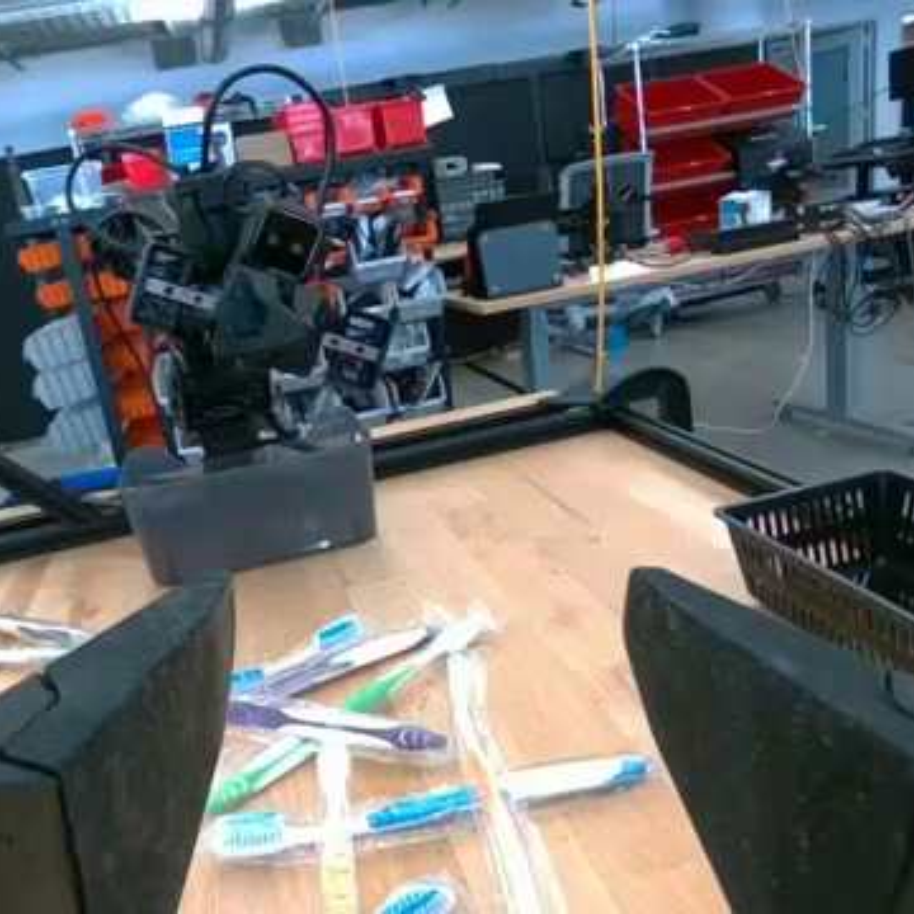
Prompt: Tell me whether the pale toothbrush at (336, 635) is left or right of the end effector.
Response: left

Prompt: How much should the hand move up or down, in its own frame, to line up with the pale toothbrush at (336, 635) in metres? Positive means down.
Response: 0.211

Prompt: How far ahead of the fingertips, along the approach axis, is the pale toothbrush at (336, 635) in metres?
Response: 0.321

